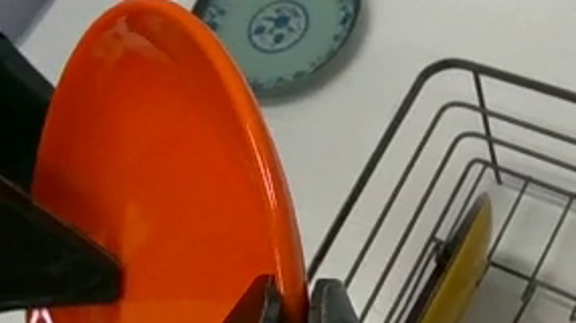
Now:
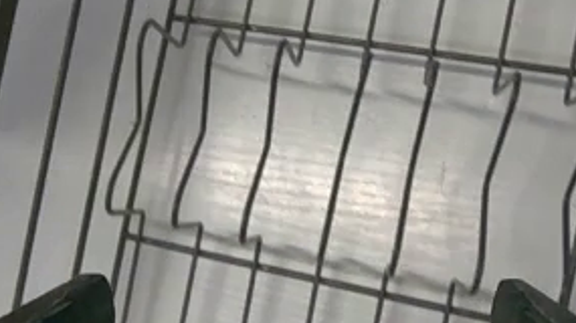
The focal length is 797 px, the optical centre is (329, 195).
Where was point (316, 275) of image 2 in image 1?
out of view
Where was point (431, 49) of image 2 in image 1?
out of view
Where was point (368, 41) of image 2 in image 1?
out of view
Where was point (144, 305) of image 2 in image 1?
out of view
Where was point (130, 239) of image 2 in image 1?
out of view
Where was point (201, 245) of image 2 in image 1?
out of view
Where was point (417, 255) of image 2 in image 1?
out of view
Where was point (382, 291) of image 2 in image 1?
out of view
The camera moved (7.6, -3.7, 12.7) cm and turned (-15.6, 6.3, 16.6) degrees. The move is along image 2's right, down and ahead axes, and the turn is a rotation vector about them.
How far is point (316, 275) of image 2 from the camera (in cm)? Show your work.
Match in image 1: out of view, so can't triangulate
Depth by eye ≈ 36.9 cm
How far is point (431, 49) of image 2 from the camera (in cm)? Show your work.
Match in image 1: out of view, so can't triangulate
Depth by eye ≈ 36.6 cm
